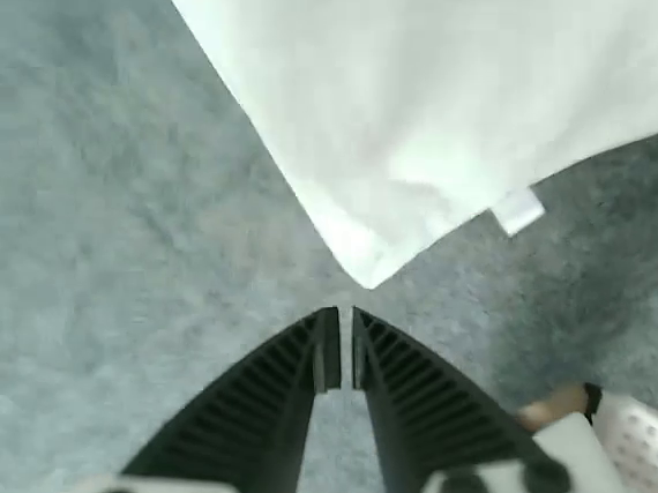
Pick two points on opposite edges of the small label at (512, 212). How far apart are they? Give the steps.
True size ≈ 1.6 cm
Opposite edges: (499, 222), (536, 197)
Apparent size = √((536 - 499)² + (222 - 197)²) = 45 px
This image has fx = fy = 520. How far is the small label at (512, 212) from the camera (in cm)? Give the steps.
Depth = focal length · true size / apparent size = 520 · 1.6 / 45 = 18.5 cm
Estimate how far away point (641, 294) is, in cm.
21.1
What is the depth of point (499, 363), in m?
0.221
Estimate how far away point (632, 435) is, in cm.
22.2
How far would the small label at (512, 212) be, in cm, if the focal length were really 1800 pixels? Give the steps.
Depth = focal length · true size / apparent size = 1800 · 1.6 / 45 = 64.0 cm
